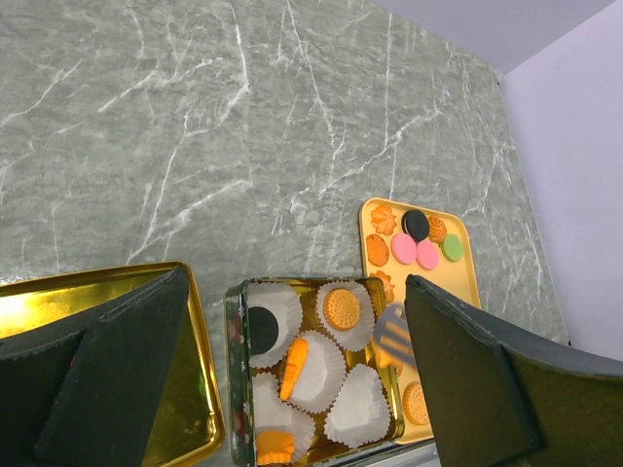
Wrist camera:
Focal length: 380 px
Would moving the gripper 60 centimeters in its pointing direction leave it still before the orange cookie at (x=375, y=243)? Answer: nope
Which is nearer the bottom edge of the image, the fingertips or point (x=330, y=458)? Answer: point (x=330, y=458)
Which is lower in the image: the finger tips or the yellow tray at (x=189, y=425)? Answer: the yellow tray at (x=189, y=425)
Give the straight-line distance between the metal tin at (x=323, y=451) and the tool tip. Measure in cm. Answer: 28.3 centimeters
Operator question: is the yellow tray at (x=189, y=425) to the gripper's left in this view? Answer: yep
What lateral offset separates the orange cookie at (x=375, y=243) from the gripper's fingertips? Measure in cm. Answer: right: 8.9 centimeters
